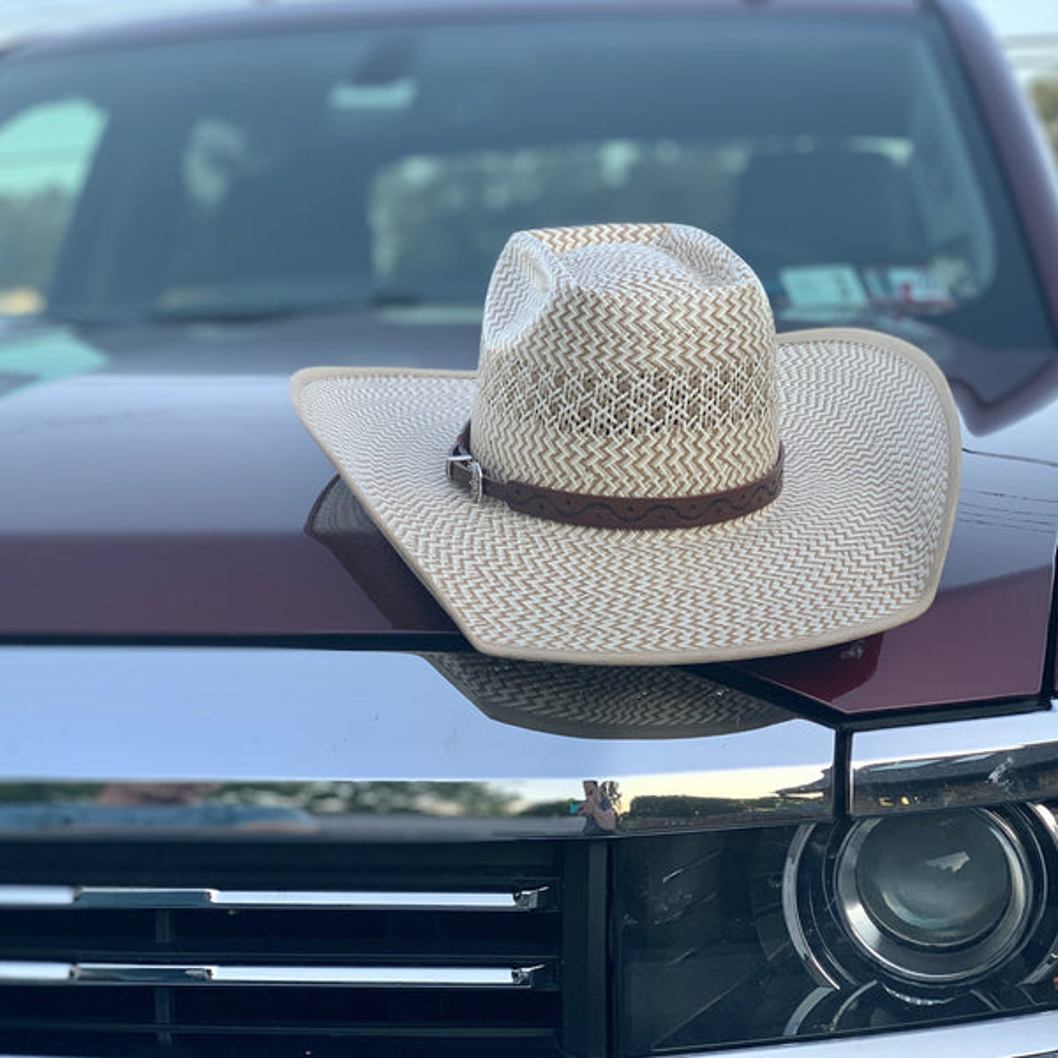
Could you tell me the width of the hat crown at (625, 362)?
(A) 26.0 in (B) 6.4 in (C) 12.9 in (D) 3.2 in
B

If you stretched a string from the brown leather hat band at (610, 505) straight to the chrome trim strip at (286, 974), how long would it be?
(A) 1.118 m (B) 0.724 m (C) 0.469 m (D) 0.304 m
D

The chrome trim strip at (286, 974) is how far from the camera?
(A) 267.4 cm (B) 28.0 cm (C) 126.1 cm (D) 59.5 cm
C

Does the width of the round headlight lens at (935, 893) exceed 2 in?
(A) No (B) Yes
B

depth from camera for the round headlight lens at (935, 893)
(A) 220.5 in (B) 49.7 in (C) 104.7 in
B

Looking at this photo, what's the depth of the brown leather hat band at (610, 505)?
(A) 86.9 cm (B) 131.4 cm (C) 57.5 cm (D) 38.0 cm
B

